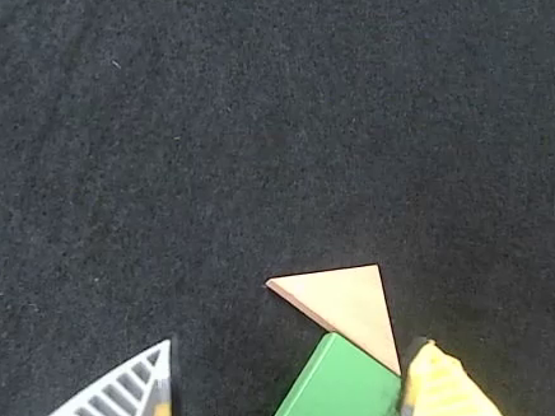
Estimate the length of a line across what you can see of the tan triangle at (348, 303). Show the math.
Real span: about 2.5 cm
Edge pixels: (331, 331), (372, 265)
Apparent span = sqrt((372 - 331)^2 + (331 - 265)^2) = 78 px
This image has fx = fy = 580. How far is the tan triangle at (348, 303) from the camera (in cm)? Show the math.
Distance = focal length * real span / apparent span = 580 * 2.5 / 78 = 18.6 cm
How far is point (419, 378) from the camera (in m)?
0.12
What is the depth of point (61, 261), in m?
0.17
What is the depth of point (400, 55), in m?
0.20
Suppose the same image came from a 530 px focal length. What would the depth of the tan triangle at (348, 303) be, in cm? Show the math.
Distance = focal length * real span / apparent span = 530 * 2.5 / 78 = 17.0 cm
